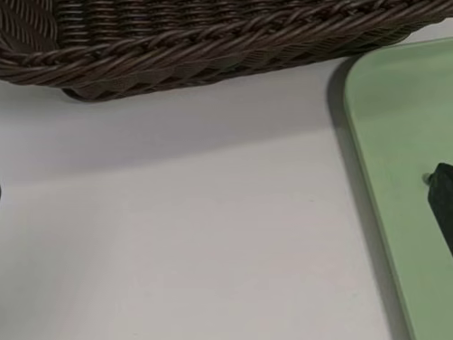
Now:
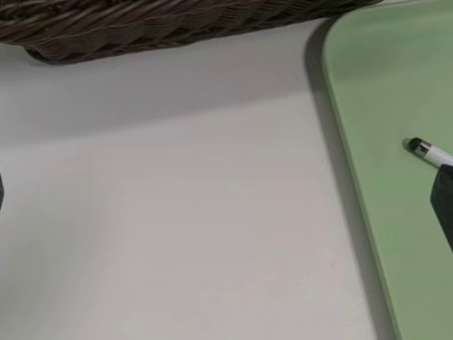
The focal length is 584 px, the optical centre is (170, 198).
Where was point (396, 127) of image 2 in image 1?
[416, 162]
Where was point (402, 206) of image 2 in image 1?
[423, 239]
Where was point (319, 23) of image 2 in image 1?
[341, 61]
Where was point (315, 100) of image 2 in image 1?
[337, 136]
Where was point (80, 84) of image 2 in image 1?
[112, 121]
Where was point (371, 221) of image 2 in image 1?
[393, 253]
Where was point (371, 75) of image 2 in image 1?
[391, 112]
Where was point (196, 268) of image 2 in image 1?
[223, 298]
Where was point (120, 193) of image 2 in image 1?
[150, 225]
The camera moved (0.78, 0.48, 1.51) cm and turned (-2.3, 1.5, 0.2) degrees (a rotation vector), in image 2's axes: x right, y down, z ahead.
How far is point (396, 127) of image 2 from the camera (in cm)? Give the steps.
Match in image 1: (416, 162)
Lens distortion: small
With the camera's turn undone = (416, 162) rotated by (2.3, -1.5, -0.2) degrees = (399, 138)
Disparity in y = 138 - 127 = 11 px
Pixels from centre = 138 - 198 = -60 px
Depth = (focal length × move down - pixels from centre × move ahead) / disparity = (584 × 0.48 - (-60) × 1.51) / 11 = (280.32 - (-90.6)) / 11 = 370.92 / 11 = 33.7 cm
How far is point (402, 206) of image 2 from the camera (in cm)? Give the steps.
Match in image 1: (423, 239)
Lens distortion: small
With the camera's turn undone = (423, 239) rotated by (2.3, -1.5, -0.2) degrees = (405, 214)
Disparity in y = 214 - 206 = 8 px, too small to triangulate
Depth by eye ≈ 33.2 cm
